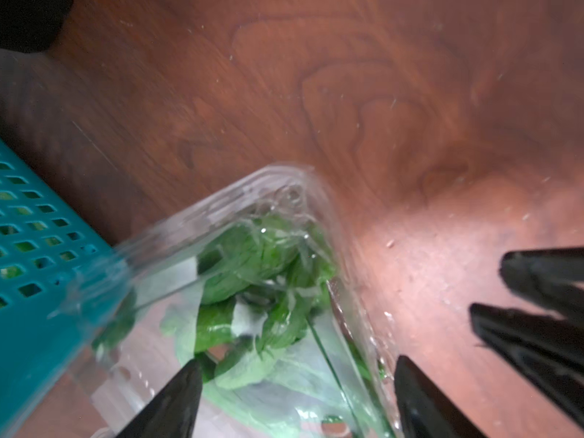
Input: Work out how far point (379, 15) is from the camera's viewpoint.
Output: The camera is 10.9 centimeters from point (379, 15).
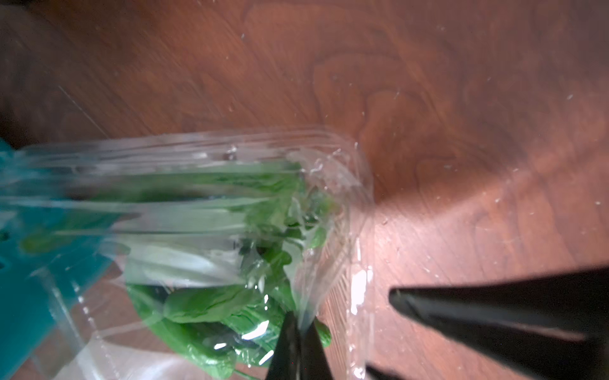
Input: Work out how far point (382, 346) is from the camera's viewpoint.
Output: The camera is 16.8 centimeters from point (382, 346).
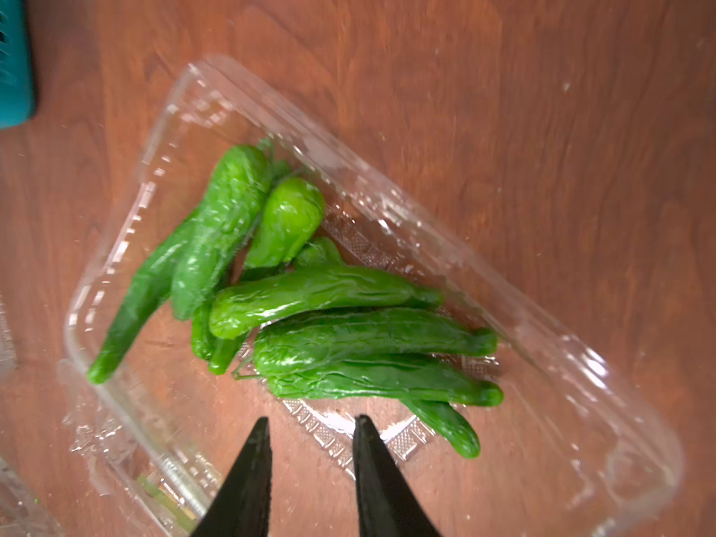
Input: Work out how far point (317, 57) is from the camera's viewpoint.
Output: The camera is 13.6 centimeters from point (317, 57).
